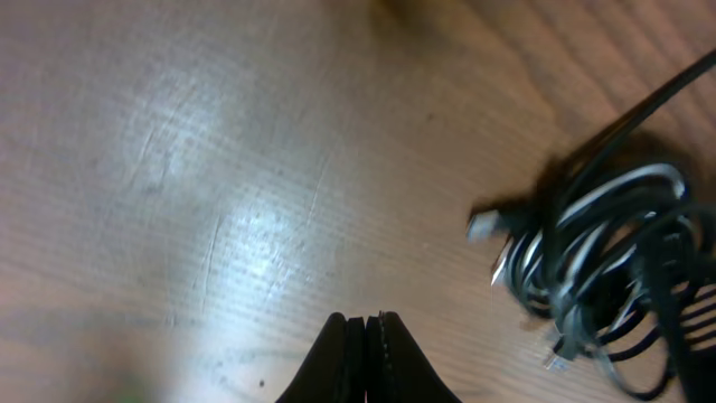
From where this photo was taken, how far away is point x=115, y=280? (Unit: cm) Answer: 18.0 cm
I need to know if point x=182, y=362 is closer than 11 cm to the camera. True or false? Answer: false
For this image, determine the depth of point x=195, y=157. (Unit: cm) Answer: 15.2 cm
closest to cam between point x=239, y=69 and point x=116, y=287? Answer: point x=239, y=69
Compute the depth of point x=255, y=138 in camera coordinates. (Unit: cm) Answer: 15.1 cm
